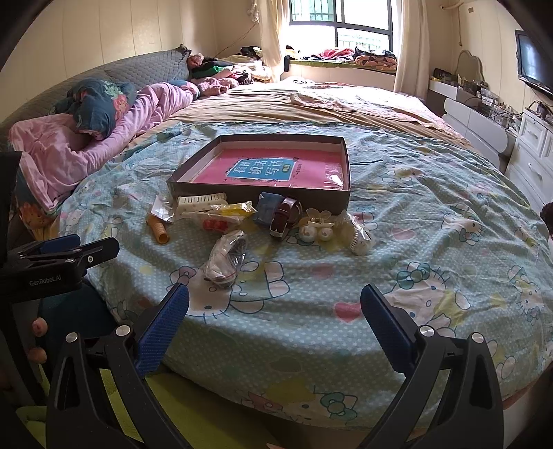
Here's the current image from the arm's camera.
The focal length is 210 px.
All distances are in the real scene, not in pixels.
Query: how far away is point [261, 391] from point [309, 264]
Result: 146 millimetres
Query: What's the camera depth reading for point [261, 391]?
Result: 159 millimetres
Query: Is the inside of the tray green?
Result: No, the inside of the tray is pink.
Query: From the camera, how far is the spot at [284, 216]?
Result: 239 millimetres
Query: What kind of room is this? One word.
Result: Bedroom
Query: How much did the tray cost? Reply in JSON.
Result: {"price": null, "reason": "can't tell from the photo"}
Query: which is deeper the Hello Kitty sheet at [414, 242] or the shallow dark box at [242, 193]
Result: The shallow dark box
